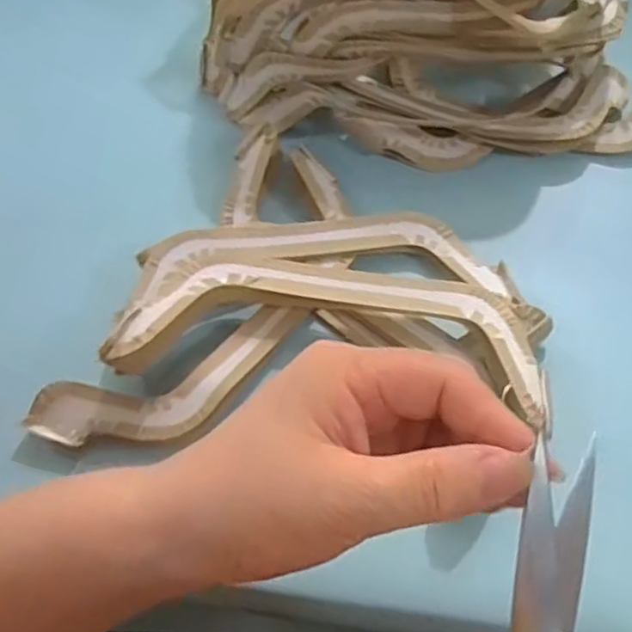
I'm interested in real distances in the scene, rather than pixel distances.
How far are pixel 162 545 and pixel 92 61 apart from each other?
73.4cm

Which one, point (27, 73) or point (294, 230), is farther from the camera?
point (27, 73)

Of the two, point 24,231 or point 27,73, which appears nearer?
point 27,73

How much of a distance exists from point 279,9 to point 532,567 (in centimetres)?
37.4

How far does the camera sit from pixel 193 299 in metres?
0.385

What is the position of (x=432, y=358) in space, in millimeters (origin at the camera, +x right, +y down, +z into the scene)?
(36, 13, 202)

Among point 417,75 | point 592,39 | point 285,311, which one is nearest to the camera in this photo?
point 285,311

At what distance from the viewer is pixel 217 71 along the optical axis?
1.686 feet

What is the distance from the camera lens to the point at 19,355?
867mm

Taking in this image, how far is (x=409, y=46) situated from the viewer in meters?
0.458

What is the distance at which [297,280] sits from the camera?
0.396 meters

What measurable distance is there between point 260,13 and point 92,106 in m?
0.445

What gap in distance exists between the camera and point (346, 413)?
199 millimetres

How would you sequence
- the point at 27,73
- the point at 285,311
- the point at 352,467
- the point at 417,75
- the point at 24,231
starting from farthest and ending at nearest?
the point at 24,231
the point at 27,73
the point at 417,75
the point at 285,311
the point at 352,467

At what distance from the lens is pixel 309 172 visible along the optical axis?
46.2 cm

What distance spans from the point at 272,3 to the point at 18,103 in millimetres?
441

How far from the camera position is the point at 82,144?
32.62 inches

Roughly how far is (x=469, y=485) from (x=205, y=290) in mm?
235

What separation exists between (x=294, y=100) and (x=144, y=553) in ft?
1.233

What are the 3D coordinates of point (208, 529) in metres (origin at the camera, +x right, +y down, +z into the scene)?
(-0.030, 0.060, 0.188)

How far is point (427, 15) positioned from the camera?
0.427 m

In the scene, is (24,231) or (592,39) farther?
(24,231)

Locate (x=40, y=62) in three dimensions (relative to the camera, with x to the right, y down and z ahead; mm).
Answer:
(-309, -285, 758)
